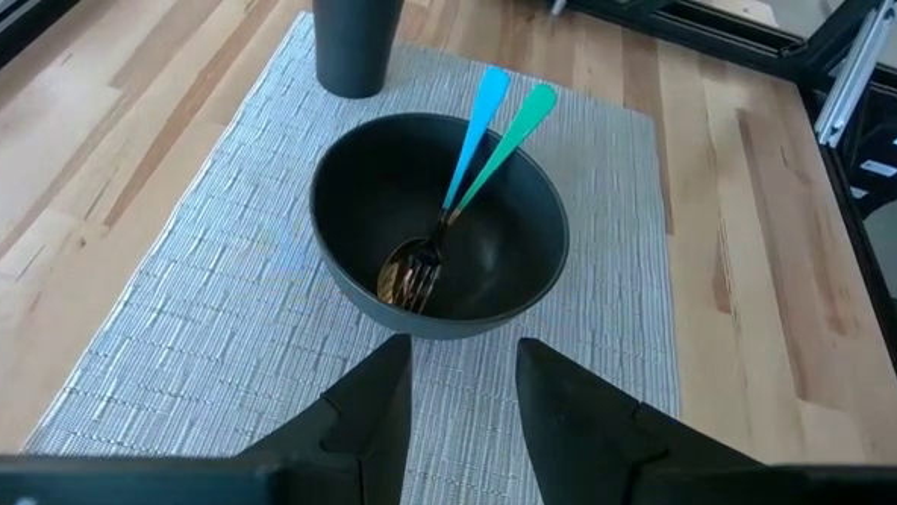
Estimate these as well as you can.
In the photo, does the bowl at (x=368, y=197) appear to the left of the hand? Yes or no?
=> Yes
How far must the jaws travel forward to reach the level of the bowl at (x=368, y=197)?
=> 23.5 cm
